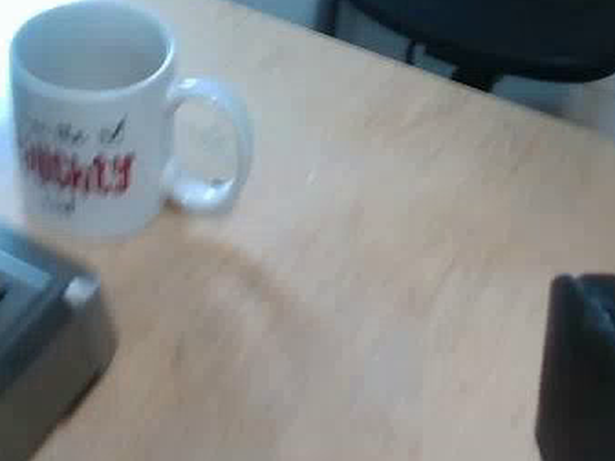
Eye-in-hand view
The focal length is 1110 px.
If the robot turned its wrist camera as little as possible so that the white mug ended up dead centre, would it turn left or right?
Left

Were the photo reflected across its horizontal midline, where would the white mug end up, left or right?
Left

